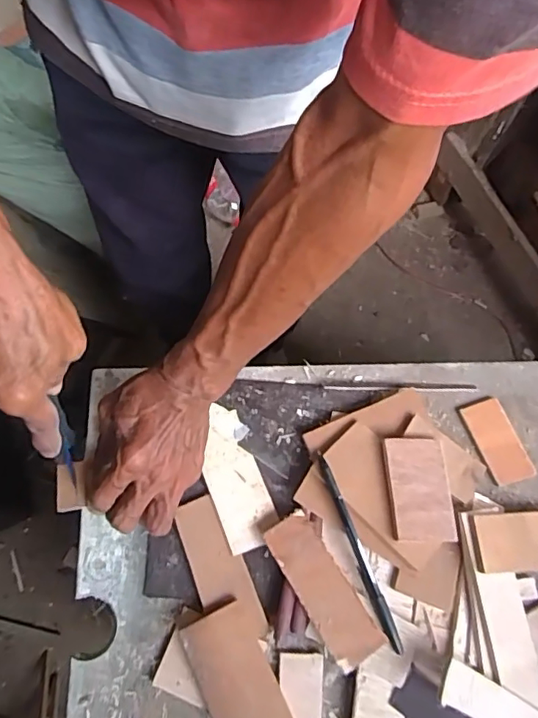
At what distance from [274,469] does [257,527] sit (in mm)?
49

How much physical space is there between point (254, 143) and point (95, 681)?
44.4cm

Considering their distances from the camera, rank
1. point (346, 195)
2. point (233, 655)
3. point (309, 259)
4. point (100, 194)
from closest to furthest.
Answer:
point (346, 195) < point (309, 259) < point (233, 655) < point (100, 194)

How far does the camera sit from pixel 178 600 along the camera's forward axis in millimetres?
437

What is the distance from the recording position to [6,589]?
35.96 inches

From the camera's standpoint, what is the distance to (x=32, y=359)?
314mm

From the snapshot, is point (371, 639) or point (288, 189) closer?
point (288, 189)

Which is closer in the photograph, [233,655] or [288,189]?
[288,189]

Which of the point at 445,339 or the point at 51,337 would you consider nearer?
the point at 51,337

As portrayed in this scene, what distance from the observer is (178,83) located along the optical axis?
0.397 meters

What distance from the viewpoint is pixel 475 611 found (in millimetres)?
440

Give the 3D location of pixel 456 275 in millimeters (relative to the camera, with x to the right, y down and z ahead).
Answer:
(421, -192, 1248)

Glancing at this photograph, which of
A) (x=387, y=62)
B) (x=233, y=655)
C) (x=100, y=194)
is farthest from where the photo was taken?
(x=100, y=194)

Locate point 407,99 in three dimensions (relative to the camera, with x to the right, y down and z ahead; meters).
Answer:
(0.057, -0.108, 0.222)

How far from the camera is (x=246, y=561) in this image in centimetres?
44.4

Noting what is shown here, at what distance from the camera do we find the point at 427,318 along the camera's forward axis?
1.192 meters

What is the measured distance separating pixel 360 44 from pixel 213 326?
0.202 m

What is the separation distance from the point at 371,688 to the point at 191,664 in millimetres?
133

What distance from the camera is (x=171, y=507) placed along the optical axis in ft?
1.390

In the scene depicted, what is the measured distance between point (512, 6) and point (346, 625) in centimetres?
40.2

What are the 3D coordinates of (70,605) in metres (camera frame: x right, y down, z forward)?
(-0.333, 0.407, 0.919)

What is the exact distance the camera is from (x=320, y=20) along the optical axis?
0.349 meters

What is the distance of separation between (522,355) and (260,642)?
3.093 ft
